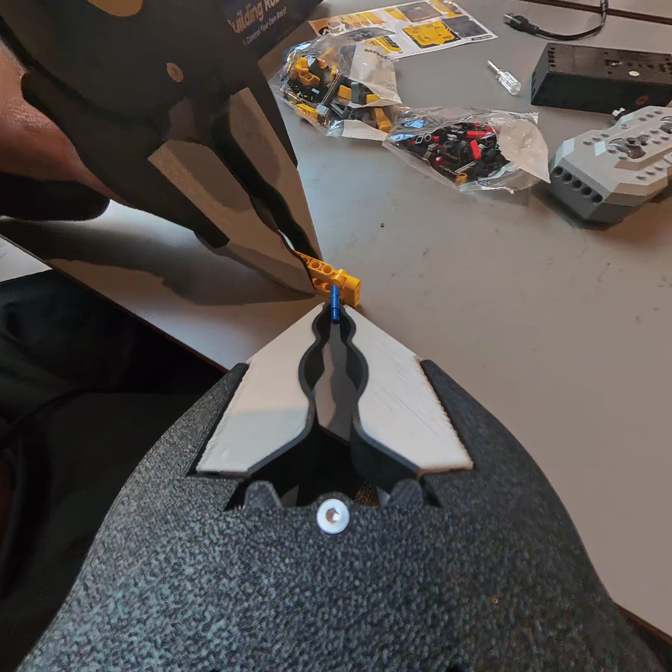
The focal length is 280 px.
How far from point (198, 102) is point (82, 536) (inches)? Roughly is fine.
11
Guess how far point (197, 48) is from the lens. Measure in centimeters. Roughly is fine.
11
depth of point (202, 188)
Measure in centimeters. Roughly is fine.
12
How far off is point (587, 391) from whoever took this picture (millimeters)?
153
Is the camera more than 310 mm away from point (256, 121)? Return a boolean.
False
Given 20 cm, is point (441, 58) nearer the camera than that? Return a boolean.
False
